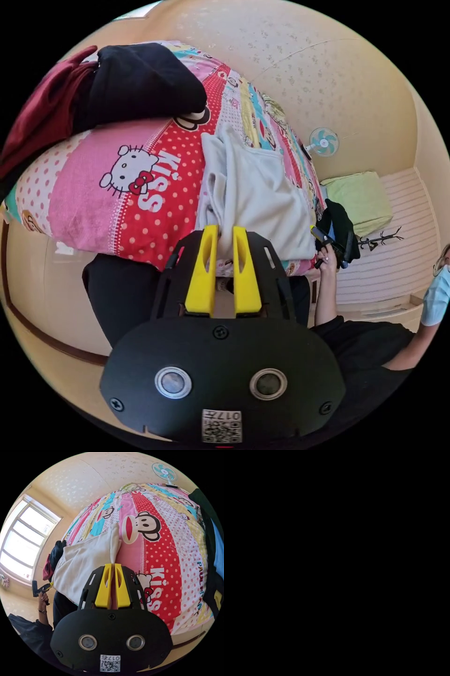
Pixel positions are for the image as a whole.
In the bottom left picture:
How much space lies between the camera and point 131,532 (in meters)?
0.243

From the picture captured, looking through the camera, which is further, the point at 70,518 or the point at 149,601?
the point at 70,518

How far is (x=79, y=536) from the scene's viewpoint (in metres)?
0.498

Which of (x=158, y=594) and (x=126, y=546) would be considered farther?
(x=126, y=546)

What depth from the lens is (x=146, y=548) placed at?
0.190m

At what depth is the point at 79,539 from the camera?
18.45 inches

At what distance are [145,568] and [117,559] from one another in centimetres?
9.5

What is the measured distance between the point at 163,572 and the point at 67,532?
4.372ft

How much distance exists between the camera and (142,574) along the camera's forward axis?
0.166m

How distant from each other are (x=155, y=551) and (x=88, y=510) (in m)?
1.209

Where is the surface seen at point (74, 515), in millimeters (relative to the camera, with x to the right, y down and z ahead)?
(-1018, -1371, 1285)

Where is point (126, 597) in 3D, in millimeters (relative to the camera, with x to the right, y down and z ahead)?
(16, 34, 66)

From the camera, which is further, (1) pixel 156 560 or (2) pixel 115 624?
(1) pixel 156 560

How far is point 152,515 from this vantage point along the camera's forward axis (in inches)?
8.61

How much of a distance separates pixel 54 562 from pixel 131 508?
81.7 cm

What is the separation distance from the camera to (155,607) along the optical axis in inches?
4.66

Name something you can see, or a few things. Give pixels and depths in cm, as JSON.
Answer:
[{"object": "bed", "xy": [168, 550], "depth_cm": 15.3}]

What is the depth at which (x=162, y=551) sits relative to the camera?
162mm
